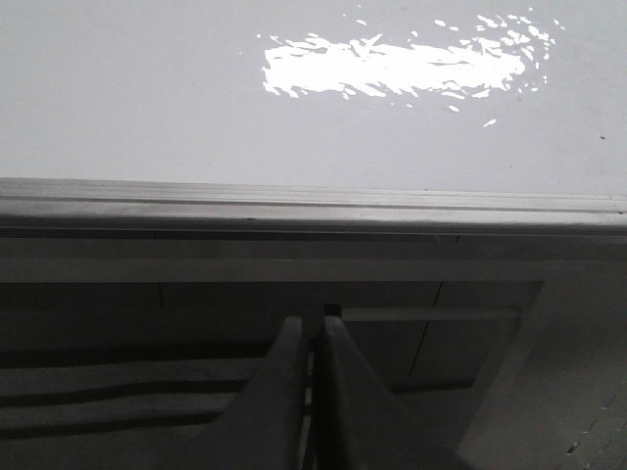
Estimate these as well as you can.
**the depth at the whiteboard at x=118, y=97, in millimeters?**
roughly 237 mm

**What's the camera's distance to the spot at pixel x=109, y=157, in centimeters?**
roughly 23.1 cm

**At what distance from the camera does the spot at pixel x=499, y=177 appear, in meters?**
roughly 0.263 m

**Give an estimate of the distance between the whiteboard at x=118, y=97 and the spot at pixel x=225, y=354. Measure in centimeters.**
roughly 20.3 cm

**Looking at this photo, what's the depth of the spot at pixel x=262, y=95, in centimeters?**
roughly 24.9 cm

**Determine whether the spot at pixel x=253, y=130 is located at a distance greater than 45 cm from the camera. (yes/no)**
no

